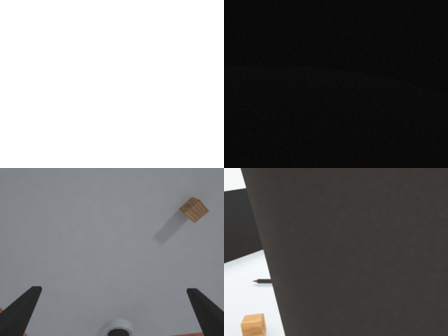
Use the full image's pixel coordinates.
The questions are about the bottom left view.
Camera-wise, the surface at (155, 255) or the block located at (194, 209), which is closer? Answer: The block located at (194, 209)
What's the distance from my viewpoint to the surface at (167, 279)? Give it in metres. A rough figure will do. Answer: 0.34 m
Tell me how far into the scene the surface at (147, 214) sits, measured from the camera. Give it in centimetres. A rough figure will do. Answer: 25 cm
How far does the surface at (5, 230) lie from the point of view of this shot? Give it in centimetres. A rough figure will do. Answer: 27 cm
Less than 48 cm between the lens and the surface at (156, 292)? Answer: Yes
